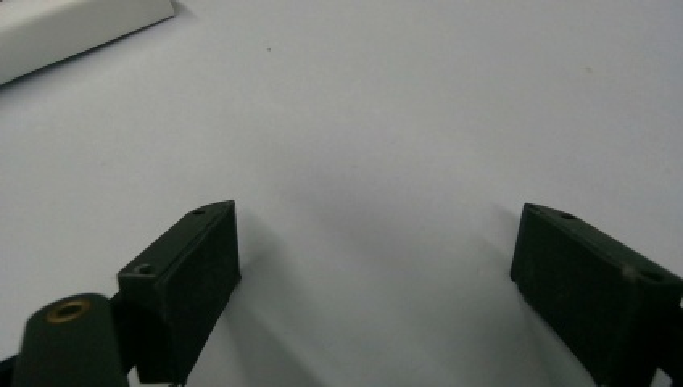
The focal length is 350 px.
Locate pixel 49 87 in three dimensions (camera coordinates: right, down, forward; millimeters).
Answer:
(-117, -43, 139)

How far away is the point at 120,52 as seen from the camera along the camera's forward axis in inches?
5.84

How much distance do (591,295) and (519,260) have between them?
2.3 cm

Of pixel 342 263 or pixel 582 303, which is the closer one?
pixel 582 303

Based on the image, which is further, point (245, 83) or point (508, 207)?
point (245, 83)

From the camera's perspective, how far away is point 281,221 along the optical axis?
0.353ft

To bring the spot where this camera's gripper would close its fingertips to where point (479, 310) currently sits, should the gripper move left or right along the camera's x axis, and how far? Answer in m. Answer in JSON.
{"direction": "right", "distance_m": 0.028}

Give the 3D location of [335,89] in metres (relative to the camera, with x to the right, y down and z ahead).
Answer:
(-0.002, -0.040, 0.134)

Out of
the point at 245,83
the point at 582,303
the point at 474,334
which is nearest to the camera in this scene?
the point at 582,303

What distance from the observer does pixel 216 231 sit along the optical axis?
0.08 m

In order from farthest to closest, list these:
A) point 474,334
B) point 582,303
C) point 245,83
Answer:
point 245,83
point 474,334
point 582,303

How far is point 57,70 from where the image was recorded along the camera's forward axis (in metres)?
0.14

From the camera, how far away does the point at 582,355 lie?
0.222 ft

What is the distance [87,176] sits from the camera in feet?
0.39

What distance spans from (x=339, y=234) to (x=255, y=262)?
0.03m

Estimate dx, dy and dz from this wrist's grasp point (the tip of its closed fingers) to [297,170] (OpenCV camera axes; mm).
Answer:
(-23, -16, 4)

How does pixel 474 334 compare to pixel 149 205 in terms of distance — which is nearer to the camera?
pixel 474 334

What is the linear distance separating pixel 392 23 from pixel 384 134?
6.2 centimetres

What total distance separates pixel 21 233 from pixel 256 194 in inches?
2.90

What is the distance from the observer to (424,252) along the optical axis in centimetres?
10.2

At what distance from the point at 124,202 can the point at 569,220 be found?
0.411ft

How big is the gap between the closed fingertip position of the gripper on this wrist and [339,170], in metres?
0.02

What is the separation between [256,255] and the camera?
10.3 cm

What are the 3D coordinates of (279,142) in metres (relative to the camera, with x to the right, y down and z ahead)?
(-0.021, -0.018, 0.123)

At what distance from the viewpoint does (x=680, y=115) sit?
12.4 centimetres

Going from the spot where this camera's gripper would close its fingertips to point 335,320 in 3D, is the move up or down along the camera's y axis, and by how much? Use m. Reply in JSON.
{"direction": "down", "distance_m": 0.025}

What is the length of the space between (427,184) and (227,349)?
7.5cm
